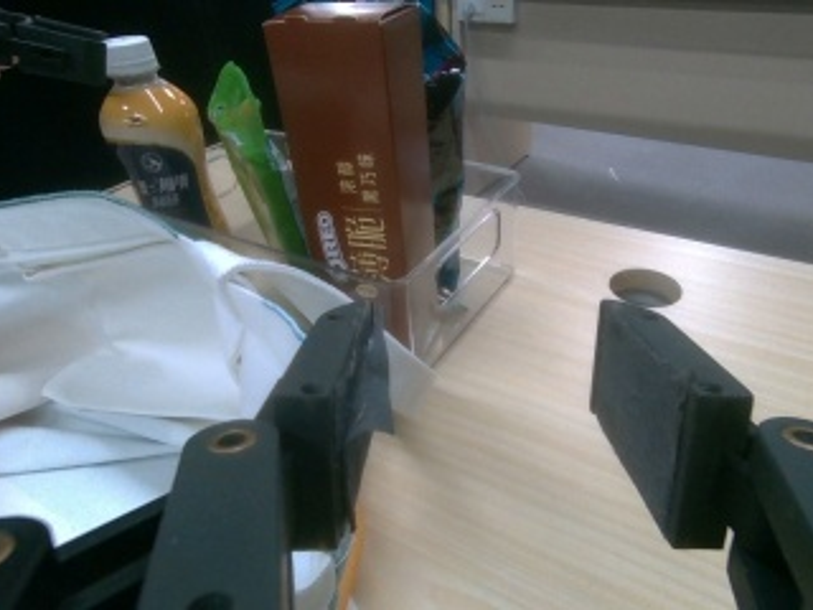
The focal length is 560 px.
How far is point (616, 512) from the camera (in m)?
0.252
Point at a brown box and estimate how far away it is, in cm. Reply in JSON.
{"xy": [344, 44], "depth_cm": 22.4}
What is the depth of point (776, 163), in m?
2.118
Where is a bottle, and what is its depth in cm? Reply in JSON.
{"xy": [151, 118], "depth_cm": 33.7}
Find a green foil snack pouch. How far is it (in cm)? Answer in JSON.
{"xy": [237, 120], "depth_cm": 29.4}
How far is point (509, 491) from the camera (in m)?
0.262
